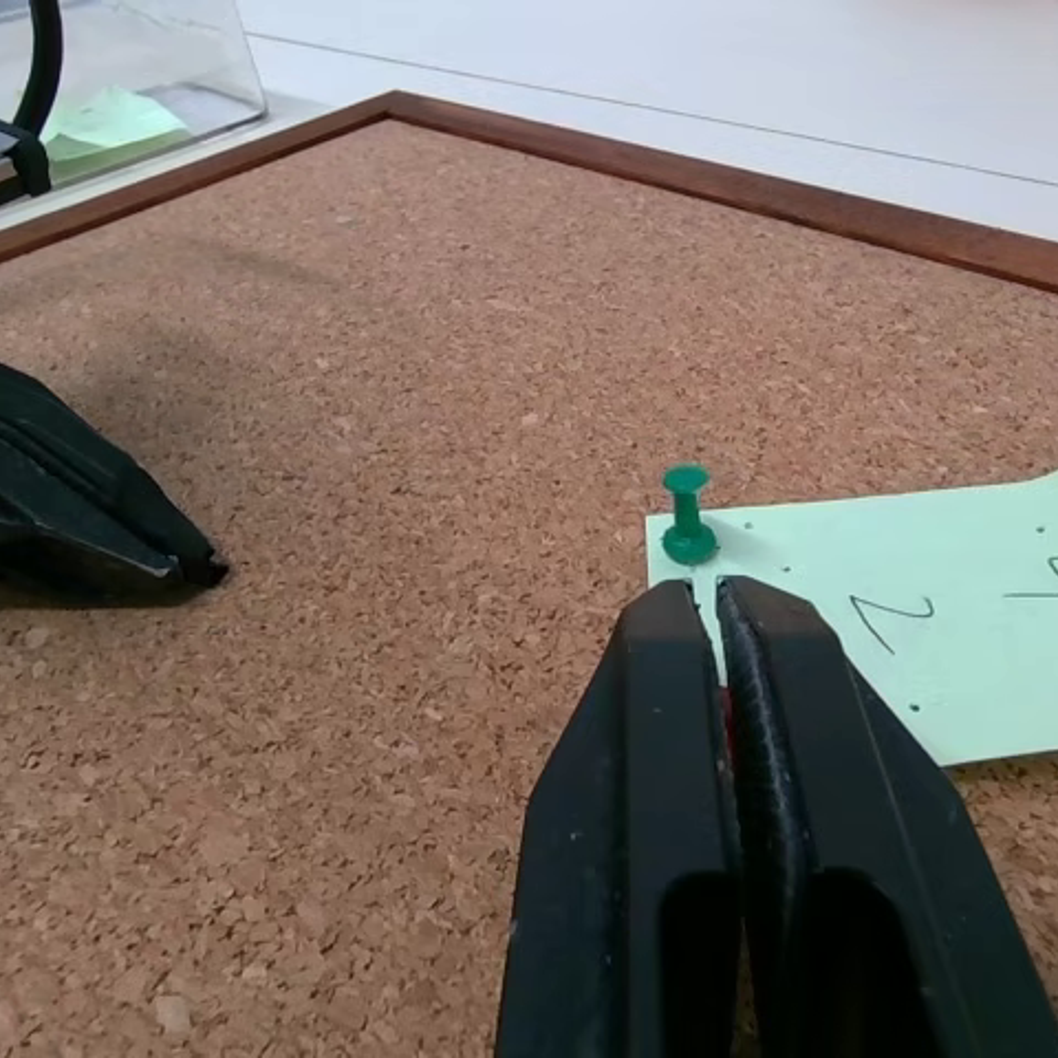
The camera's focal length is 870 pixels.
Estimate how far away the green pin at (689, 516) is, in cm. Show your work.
True size ≈ 1.4 cm
Edge pixels: (689, 466), (689, 563)
Size in pixels = 563 − 466 = 97 px
Distance = focal length × true size / size in pixels = 870 × 1.4 / 97 = 12.6 cm
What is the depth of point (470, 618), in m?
0.122
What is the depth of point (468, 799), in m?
0.101
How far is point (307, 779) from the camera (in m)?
0.105
